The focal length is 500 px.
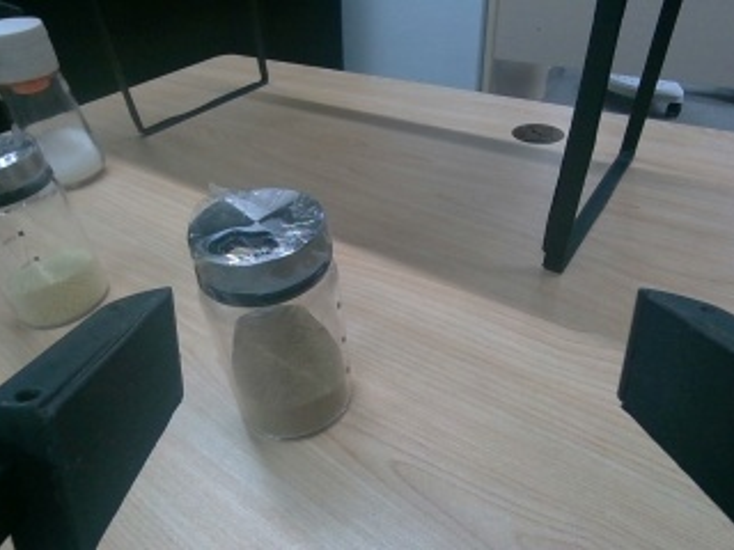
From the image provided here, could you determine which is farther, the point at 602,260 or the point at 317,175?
the point at 317,175

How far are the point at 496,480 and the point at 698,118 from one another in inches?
91.97

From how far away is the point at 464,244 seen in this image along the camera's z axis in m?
0.38

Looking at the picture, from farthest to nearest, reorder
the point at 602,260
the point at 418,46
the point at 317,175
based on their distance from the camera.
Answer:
the point at 418,46 → the point at 317,175 → the point at 602,260

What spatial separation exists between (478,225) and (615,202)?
11.3 centimetres

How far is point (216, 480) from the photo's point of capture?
239mm

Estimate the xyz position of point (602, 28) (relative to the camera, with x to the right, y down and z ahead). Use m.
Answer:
(0.103, -0.108, 0.220)

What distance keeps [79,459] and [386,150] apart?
1.600 ft

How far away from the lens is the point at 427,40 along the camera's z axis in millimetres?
1755

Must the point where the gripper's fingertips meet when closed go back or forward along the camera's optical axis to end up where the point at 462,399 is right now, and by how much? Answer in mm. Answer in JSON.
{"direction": "forward", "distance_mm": 152}

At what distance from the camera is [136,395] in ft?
0.26

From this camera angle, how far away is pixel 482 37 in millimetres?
1646

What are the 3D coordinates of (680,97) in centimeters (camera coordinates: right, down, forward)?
(129.7, -73.8, 209.0)

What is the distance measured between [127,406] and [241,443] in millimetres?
192

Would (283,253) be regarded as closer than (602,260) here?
Yes

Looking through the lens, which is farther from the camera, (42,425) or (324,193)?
(324,193)

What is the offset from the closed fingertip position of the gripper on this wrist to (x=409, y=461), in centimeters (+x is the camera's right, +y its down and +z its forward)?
(1.4, 8.3, 12.7)

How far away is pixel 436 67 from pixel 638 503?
5.893 ft

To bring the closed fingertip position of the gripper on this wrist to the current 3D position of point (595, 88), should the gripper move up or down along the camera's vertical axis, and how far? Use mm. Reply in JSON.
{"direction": "up", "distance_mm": 94}

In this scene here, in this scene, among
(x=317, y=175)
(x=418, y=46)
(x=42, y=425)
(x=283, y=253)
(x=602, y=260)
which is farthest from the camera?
(x=418, y=46)

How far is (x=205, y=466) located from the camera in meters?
0.24

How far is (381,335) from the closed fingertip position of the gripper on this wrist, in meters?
0.20

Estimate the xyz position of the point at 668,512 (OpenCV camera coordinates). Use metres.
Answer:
(0.124, 0.098, 0.207)

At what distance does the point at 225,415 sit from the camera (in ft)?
0.88

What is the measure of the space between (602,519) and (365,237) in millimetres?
255

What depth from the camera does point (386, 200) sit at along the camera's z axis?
44.3cm

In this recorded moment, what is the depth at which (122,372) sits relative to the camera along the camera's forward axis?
0.07m
